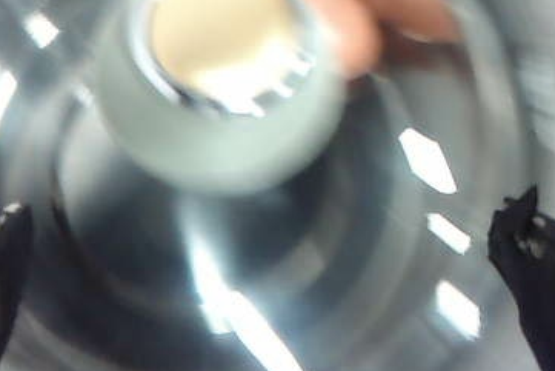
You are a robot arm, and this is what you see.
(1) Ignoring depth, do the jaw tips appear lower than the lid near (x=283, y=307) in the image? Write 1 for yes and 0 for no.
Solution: 0
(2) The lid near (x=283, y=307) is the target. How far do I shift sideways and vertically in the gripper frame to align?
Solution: right 0.8 cm; down 13.1 cm
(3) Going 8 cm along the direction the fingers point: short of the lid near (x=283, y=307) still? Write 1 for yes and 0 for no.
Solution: 1
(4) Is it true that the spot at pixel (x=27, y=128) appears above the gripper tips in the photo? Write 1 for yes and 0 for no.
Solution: 1
